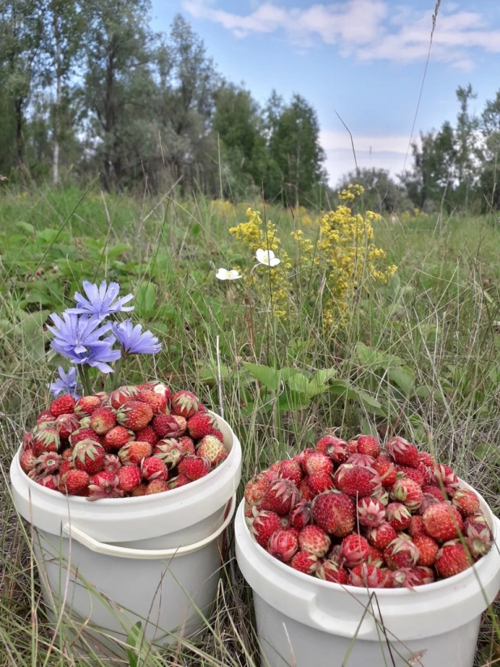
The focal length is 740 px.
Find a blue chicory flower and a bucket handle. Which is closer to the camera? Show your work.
Blue chicory flower: at (100, 300), depth ≈ 47.2 cm
Bucket handle: at (146, 552), depth ≈ 37.2 cm
Depths: 37.2 < 47.2
Closer to the camera: bucket handle
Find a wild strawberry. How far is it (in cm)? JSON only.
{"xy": [334, 513], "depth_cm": 34.2}
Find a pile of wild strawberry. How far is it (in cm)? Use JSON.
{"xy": [366, 513], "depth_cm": 34.2}
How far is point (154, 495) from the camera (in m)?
0.369
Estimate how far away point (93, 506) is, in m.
0.371
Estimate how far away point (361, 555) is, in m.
0.329
